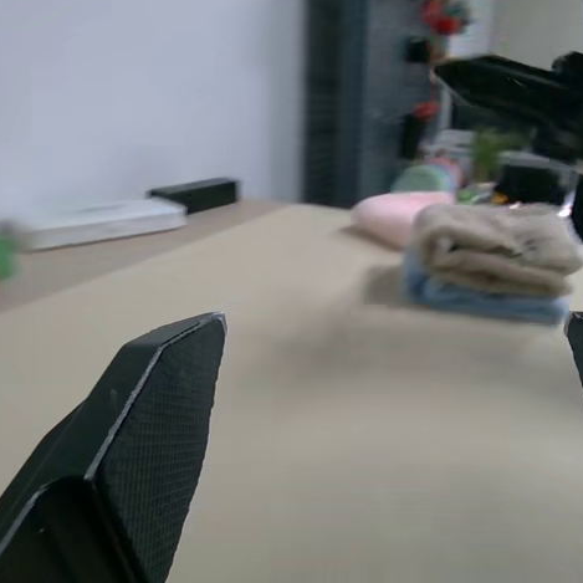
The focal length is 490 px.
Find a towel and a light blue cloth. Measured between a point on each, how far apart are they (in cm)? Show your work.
Towel: pixel (522, 250), depth ≈ 44.8 cm
Light blue cloth: pixel (434, 293), depth ≈ 46.6 cm
Difference in the image plane ≈ 8.8 cm
Depth difference = 46.6 - 44.8 = 1.8 cm
Distance = √(difference in the image plane² + depth difference²) = √(8.8² + 1.8²) = 9.0 cm
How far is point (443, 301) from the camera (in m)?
0.465
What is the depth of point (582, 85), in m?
0.266
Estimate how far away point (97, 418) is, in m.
0.062
